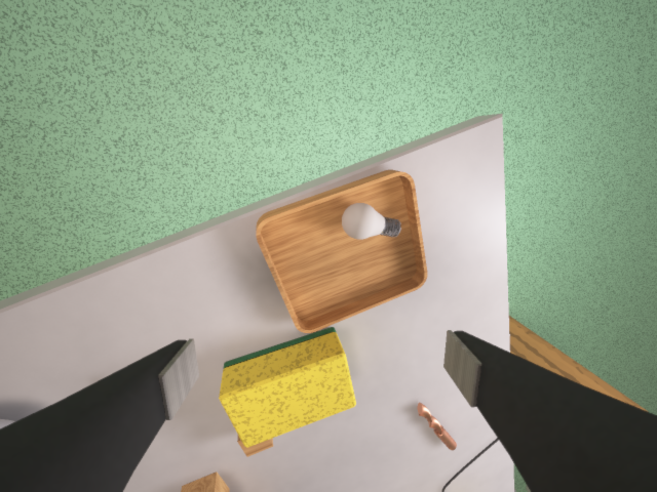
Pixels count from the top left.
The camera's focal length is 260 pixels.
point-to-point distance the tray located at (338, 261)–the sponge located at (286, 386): 10.3 cm
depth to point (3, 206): 78.9 cm
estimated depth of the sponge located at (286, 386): 20.2 cm
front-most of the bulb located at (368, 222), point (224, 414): the bulb located at (368, 222)
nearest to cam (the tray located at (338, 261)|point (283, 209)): point (283, 209)
